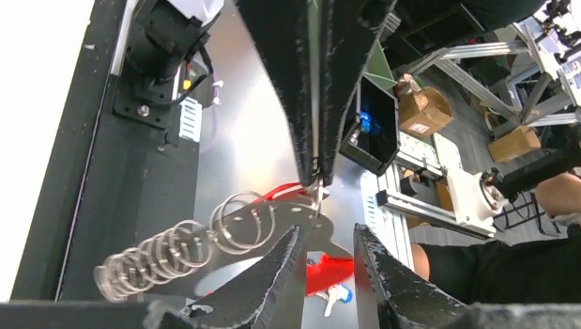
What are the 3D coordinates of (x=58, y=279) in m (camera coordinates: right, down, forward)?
(-0.227, 0.114, 0.422)

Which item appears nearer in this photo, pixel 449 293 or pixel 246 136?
pixel 246 136

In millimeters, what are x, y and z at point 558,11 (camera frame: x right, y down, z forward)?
(1960, -1120, 2792)

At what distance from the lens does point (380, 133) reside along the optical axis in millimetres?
849

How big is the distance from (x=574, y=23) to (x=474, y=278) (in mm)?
2765

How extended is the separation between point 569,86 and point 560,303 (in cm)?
263.3

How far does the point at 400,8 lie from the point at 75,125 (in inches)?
66.77

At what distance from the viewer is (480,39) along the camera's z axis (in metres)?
3.02

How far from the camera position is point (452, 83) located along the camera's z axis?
11.817 ft

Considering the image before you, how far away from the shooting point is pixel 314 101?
0.14 m

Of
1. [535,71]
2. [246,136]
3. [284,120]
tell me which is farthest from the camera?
[535,71]

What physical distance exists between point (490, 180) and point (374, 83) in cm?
37.6

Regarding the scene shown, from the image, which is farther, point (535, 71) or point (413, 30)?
point (535, 71)

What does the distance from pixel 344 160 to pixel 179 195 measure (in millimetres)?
355

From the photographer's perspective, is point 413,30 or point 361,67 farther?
point 413,30

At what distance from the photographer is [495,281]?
89.5 centimetres

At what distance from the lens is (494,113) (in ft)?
12.75

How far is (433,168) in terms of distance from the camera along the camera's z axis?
956 millimetres

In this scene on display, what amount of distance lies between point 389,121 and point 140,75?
0.49 metres

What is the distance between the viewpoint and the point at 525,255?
0.91 metres

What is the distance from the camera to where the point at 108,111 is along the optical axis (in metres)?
0.54

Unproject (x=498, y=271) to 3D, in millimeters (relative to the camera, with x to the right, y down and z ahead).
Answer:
(496, 254, 908)

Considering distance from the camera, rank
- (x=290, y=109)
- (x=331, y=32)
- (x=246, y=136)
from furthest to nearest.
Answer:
(x=246, y=136)
(x=290, y=109)
(x=331, y=32)
